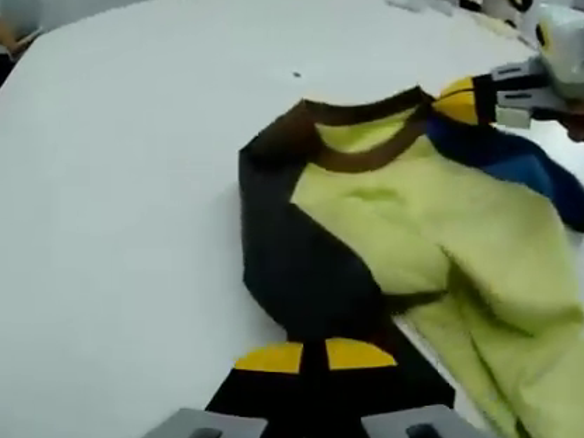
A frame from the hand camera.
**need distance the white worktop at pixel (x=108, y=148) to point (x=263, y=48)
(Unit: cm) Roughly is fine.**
Approx. 26 cm

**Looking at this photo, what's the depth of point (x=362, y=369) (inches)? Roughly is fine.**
Approx. 3 in

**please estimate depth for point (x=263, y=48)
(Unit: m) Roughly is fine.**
Approx. 0.37 m

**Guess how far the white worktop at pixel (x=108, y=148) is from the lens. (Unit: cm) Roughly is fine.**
Approx. 23 cm

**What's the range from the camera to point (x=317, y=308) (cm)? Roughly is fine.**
Approx. 12 cm

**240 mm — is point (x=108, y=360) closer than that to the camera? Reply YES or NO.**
YES

